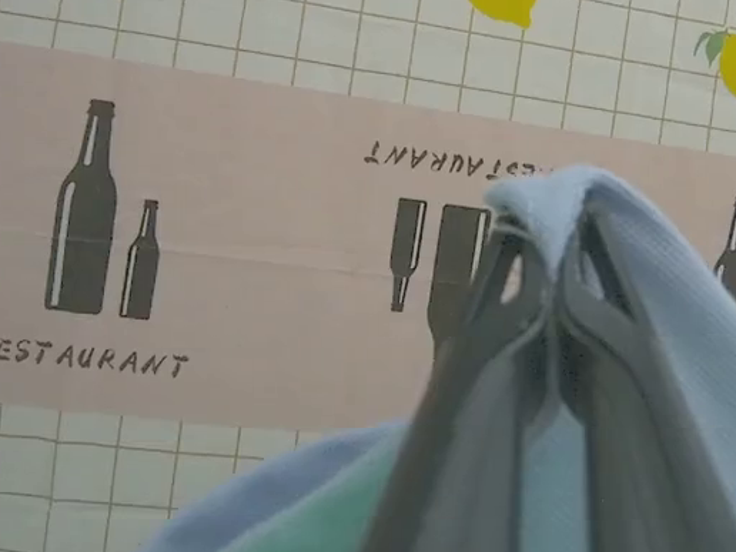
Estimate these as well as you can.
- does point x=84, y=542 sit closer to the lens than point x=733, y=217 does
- No
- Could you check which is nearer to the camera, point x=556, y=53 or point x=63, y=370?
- Point x=556, y=53
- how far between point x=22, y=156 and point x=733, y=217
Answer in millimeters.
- 655 millimetres
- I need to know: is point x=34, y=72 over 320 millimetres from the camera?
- Yes
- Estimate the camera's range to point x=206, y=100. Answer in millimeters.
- 644 millimetres
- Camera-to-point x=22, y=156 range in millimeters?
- 669 millimetres
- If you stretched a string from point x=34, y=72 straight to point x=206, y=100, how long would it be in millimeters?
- 147 millimetres
